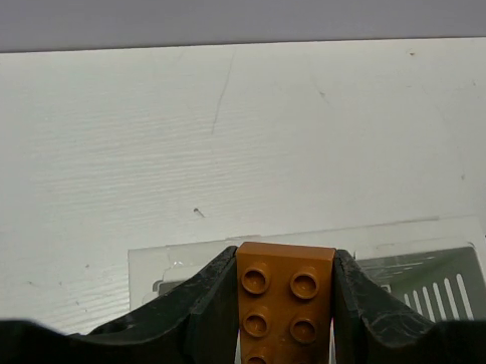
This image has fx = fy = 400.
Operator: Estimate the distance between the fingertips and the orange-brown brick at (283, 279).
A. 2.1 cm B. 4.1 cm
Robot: A
